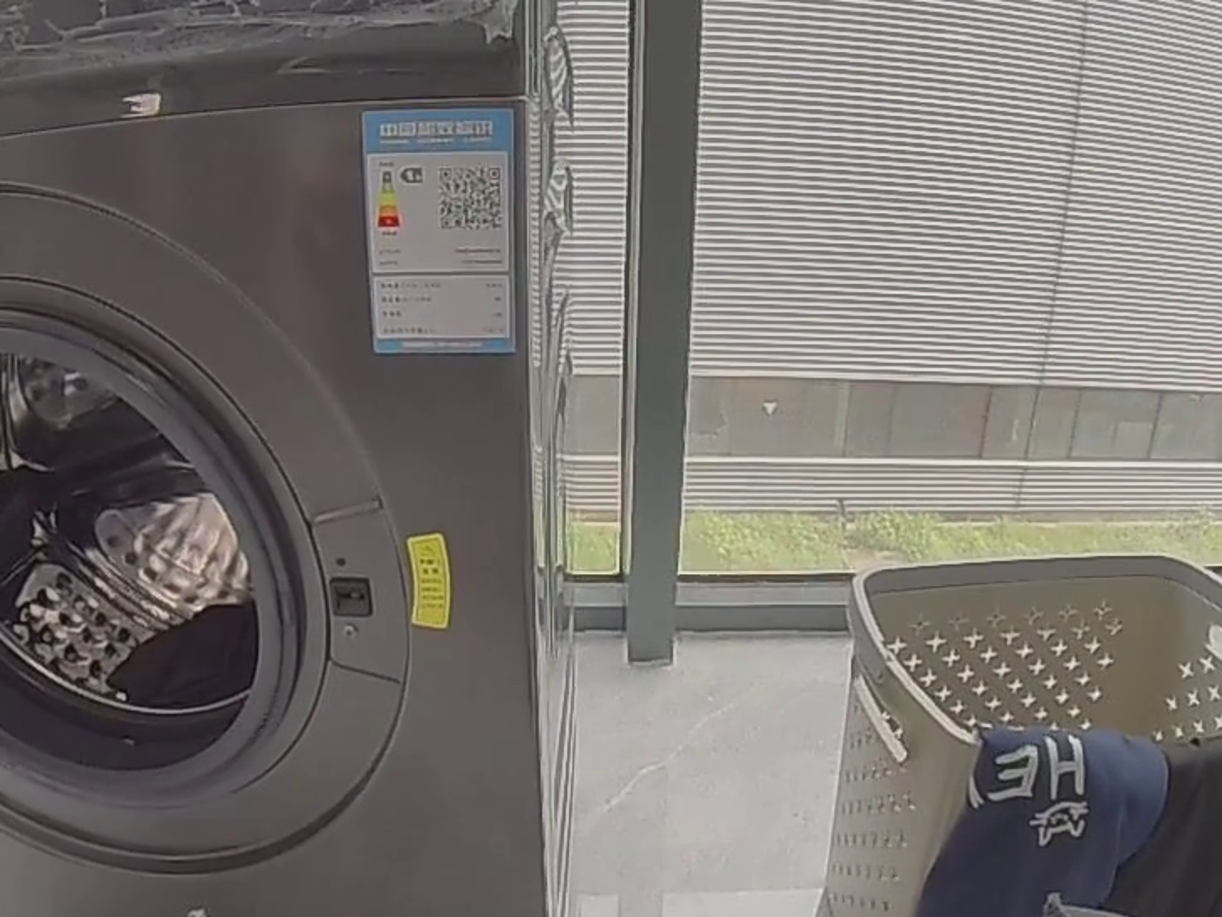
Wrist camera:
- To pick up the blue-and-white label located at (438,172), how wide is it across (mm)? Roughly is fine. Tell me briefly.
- Just about 66 millimeters.
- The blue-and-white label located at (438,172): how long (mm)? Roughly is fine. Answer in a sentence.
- It comes to about 108 millimeters.
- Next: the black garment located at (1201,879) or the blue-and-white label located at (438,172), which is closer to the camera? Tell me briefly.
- The blue-and-white label, by the look of it.
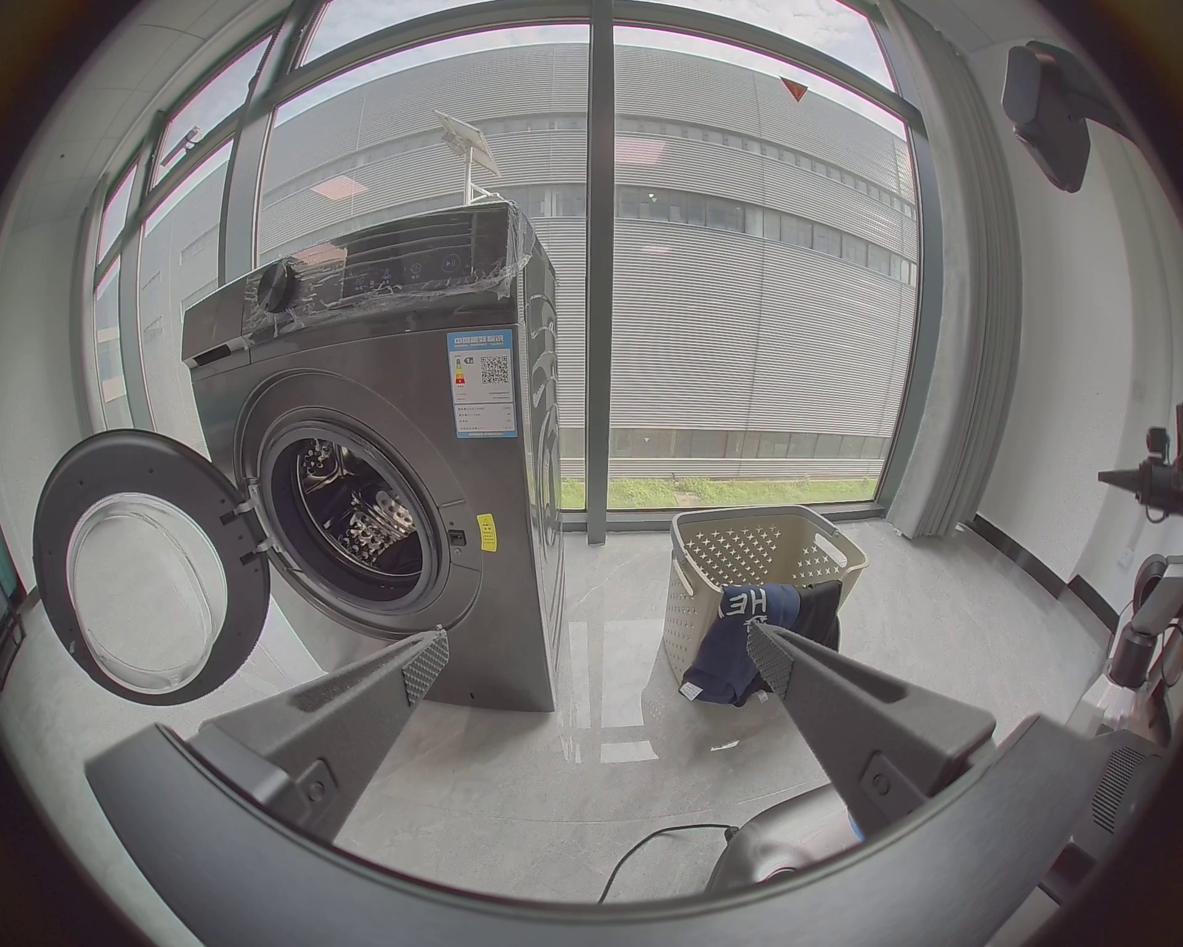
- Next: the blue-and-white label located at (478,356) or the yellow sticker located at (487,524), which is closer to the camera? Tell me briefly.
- The blue-and-white label, by the look of it.
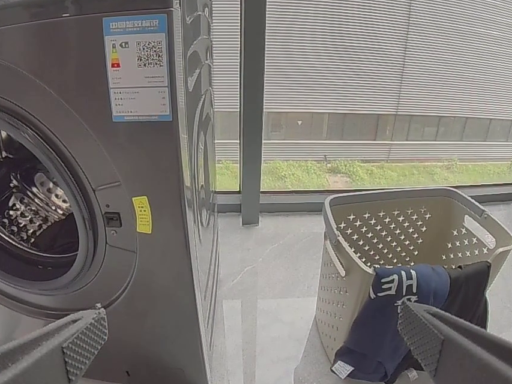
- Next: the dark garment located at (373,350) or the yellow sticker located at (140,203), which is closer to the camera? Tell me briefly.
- The yellow sticker, by the look of it.
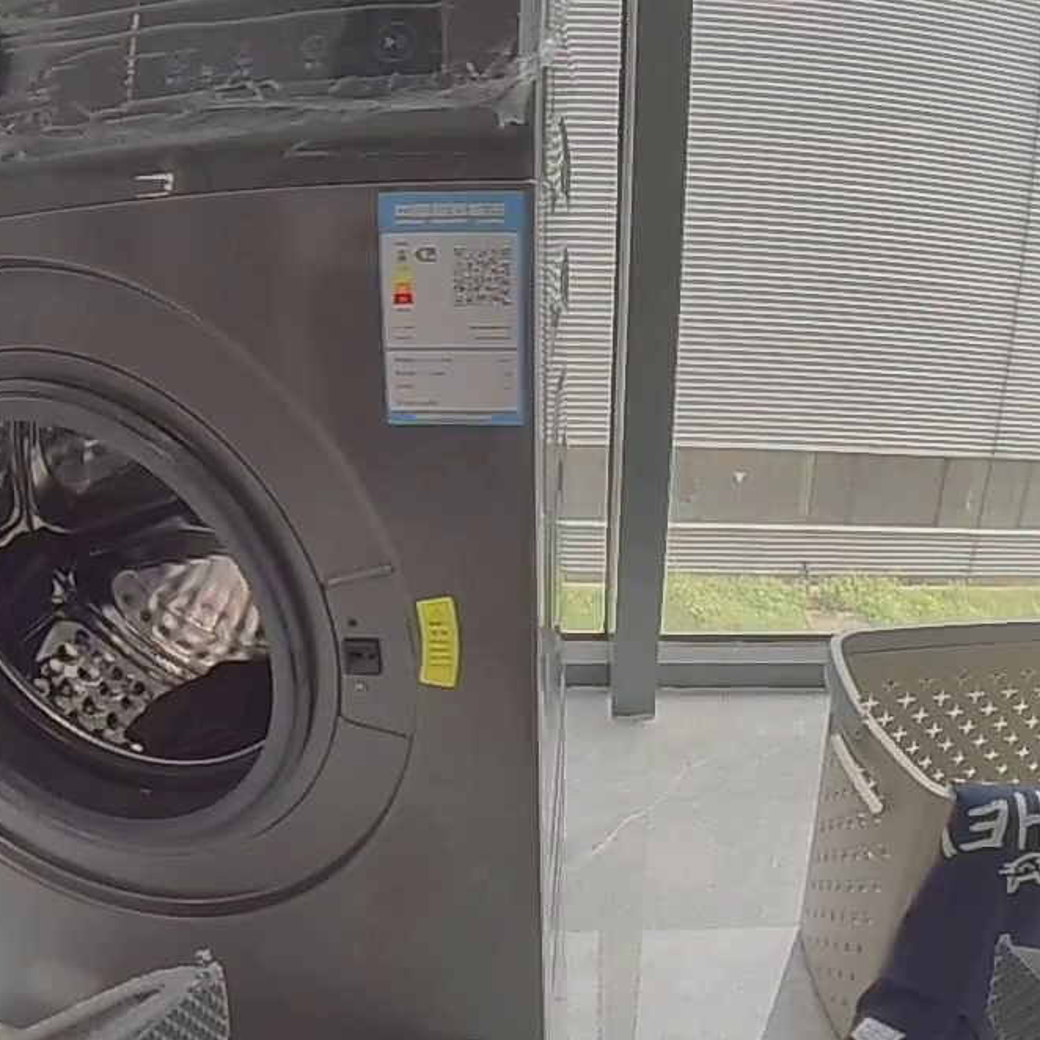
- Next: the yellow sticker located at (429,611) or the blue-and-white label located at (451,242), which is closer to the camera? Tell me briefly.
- The blue-and-white label, by the look of it.
